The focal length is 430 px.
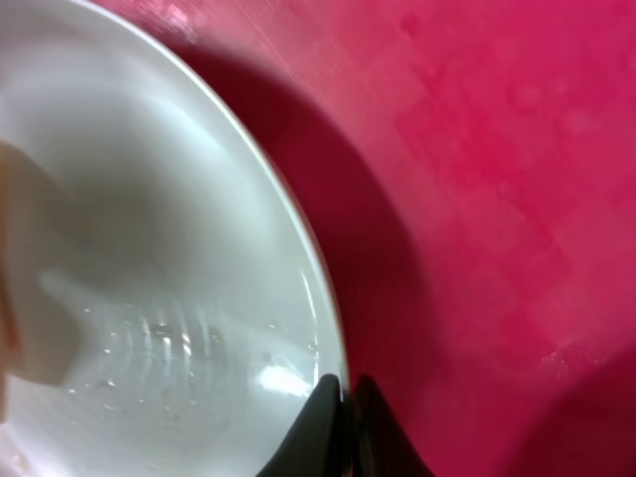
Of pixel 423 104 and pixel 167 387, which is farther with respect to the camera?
pixel 167 387

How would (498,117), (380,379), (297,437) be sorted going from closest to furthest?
(297,437), (498,117), (380,379)

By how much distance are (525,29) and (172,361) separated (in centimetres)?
12.1

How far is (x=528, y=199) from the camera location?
3.46 inches

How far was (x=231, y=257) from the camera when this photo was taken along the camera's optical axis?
0.368ft

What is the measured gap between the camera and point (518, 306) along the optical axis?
0.304ft

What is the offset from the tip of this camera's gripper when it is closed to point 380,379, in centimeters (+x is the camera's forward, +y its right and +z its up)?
(1.4, 1.0, -0.1)

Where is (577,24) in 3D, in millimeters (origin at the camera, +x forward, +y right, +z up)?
(79, 50, 41)

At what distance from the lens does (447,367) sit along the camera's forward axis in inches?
3.99

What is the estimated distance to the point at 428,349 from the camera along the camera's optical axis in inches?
4.03

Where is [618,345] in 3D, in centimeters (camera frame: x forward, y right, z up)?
(8.6, 6.4, -2.3)

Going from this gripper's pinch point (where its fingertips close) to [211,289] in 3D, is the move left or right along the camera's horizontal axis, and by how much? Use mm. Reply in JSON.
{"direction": "left", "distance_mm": 34}

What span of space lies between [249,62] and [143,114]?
1.22 inches

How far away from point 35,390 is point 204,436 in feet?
0.218

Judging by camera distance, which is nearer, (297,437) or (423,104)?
(297,437)

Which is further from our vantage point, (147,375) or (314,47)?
(147,375)

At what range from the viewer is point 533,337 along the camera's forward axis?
0.093m

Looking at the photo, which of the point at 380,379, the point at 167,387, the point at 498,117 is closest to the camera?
the point at 498,117

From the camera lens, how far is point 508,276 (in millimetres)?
92

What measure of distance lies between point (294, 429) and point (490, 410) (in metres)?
0.056

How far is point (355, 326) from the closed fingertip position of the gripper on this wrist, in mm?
19

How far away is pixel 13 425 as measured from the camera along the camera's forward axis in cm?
15.7

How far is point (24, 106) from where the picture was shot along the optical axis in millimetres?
127

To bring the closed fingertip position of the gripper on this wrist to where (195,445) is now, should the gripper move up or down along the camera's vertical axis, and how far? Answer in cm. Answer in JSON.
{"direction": "down", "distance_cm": 2.7}

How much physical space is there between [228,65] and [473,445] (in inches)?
4.39

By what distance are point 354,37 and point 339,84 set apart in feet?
0.034

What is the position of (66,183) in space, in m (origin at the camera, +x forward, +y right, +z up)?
(0.128, -0.072, 0.016)
